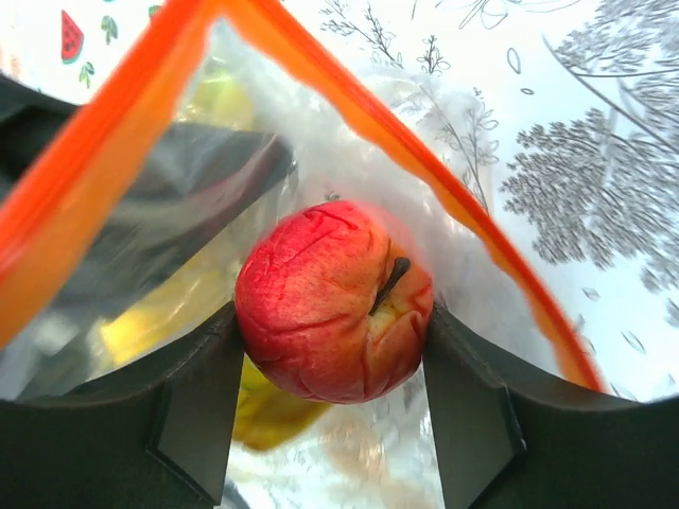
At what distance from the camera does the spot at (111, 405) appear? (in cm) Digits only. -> 6.0
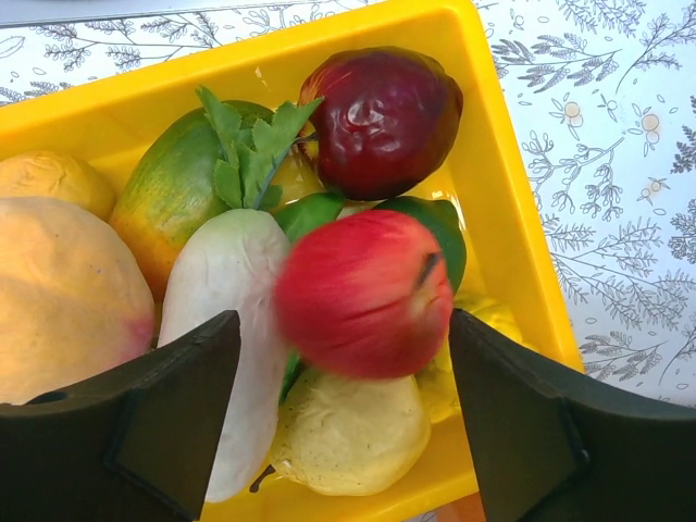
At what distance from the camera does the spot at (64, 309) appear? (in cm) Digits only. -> 14.5
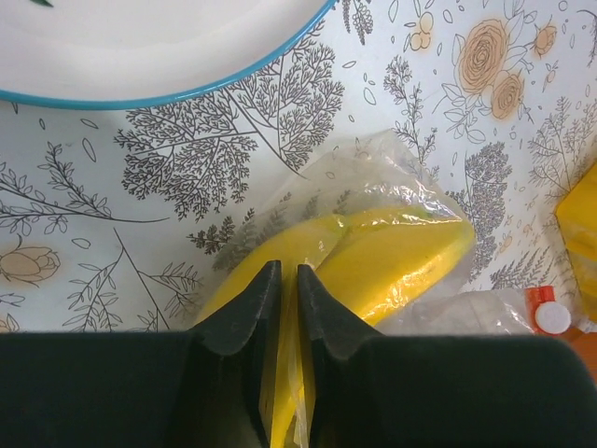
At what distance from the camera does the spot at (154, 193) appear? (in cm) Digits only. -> 15.3
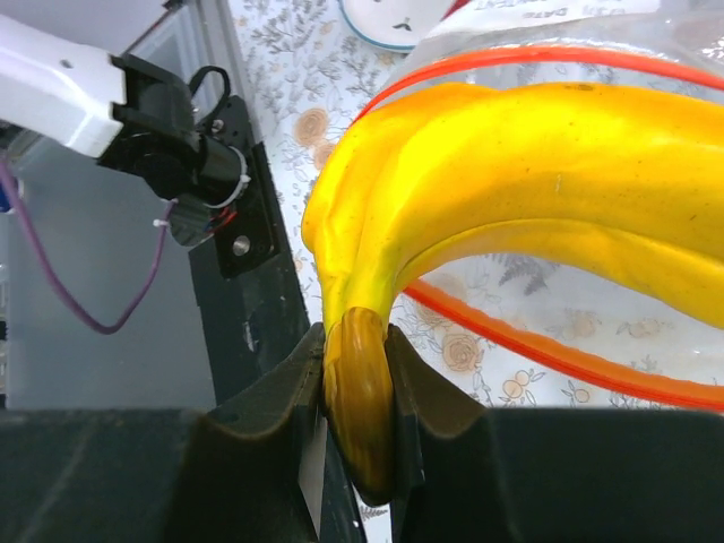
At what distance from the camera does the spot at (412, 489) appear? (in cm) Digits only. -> 6.5
